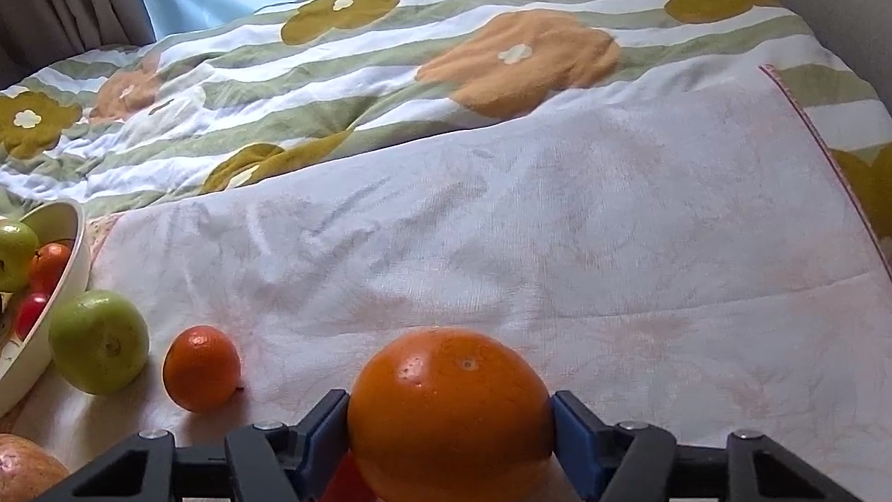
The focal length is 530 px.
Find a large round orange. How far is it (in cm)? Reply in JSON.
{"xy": [449, 414], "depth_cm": 11.7}
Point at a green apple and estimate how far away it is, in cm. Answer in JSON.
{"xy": [96, 337], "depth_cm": 20.4}
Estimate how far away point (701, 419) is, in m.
0.157
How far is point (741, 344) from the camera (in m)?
0.168
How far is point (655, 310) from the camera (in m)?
0.188
